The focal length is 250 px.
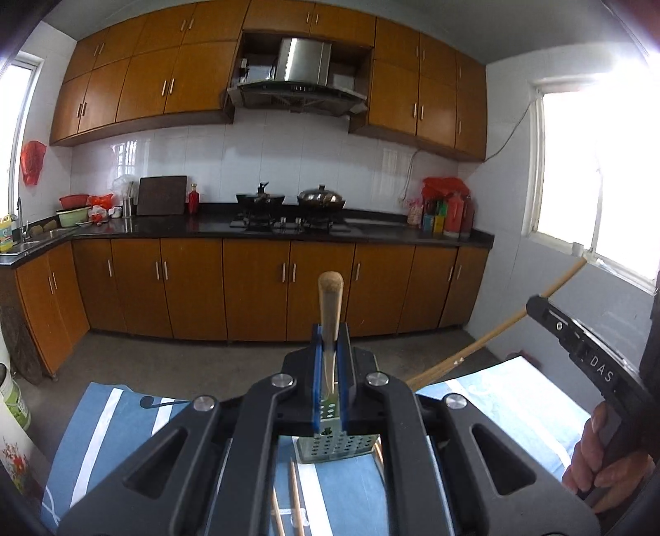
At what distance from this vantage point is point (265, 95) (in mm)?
1257

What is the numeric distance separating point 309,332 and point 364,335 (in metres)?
0.389

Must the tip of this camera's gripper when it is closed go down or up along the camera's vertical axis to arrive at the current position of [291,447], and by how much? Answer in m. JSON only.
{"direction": "down", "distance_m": 0.273}

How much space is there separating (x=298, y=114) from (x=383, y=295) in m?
1.454

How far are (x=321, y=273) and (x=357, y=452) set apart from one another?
1.173 m

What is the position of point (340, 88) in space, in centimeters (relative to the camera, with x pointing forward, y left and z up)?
(123.2, -6.7, 108.0)

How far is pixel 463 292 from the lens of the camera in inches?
71.25

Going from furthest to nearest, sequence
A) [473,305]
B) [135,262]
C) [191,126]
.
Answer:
[473,305] > [191,126] > [135,262]

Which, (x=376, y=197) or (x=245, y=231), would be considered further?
(x=376, y=197)

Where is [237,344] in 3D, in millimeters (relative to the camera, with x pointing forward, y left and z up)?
(1549, 604, -501)

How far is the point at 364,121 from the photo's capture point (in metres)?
1.488

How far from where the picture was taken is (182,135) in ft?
4.850

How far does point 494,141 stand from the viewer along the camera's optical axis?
1.576 metres

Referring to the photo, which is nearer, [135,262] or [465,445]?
[465,445]

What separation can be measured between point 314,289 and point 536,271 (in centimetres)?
152.4

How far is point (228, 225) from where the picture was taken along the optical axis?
1.406m

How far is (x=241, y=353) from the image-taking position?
4.839 ft

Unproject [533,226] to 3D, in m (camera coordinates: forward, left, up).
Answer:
(1.408, -1.519, 0.312)

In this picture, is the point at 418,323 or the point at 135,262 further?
the point at 418,323

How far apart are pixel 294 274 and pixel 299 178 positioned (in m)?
0.799

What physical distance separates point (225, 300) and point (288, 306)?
377mm

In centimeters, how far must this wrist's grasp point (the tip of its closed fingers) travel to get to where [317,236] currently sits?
129.1

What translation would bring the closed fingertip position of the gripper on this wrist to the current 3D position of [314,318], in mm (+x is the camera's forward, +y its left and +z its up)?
(1448, 90, -280)

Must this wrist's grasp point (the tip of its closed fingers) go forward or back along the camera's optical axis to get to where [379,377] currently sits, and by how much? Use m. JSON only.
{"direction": "back", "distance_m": 0.058}

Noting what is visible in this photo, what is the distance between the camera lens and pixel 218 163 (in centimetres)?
162.5

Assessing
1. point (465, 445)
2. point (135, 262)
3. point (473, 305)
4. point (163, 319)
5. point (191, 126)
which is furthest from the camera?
point (473, 305)

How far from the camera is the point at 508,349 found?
1512 millimetres
